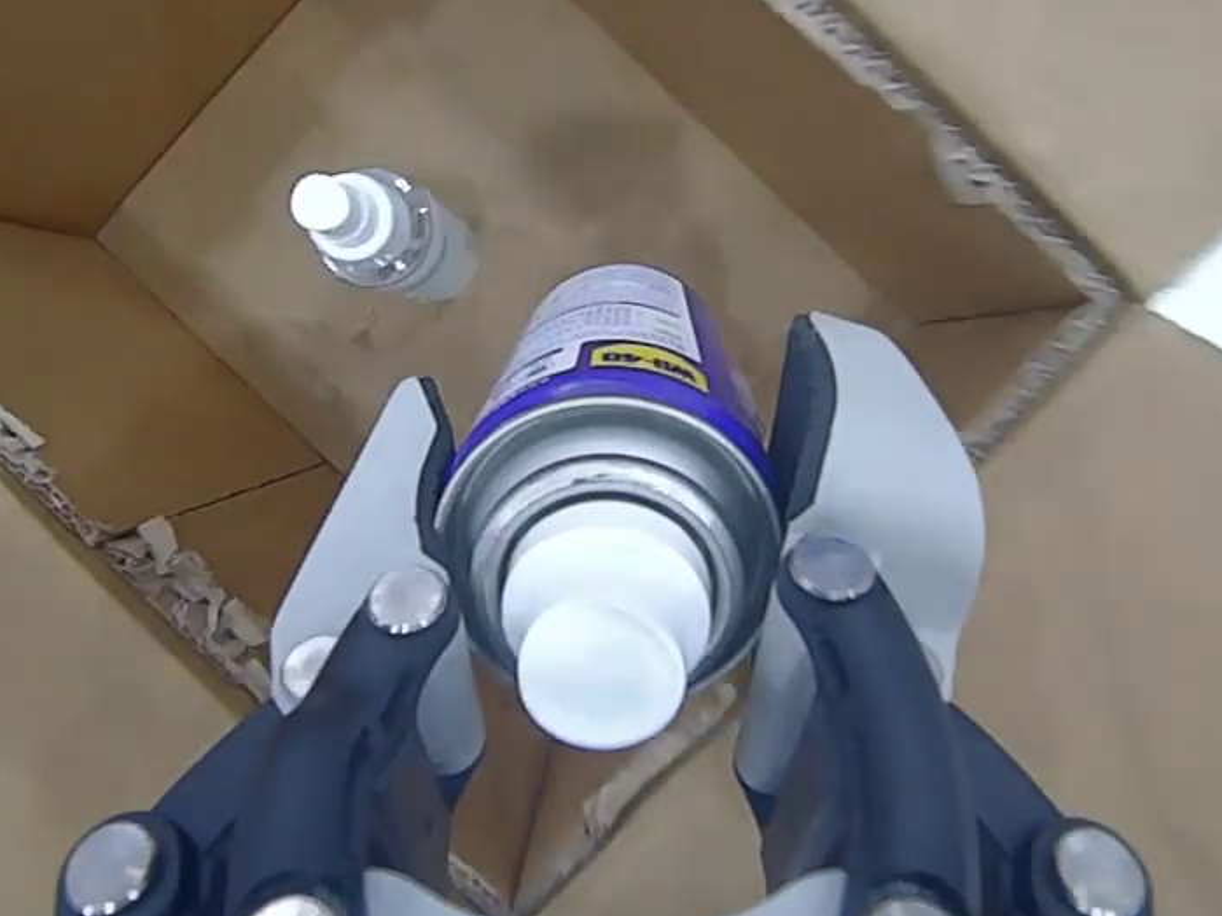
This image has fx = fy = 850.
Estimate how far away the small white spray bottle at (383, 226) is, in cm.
28.6
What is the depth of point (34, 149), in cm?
30.9
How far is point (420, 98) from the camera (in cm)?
36.3
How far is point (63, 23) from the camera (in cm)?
28.2
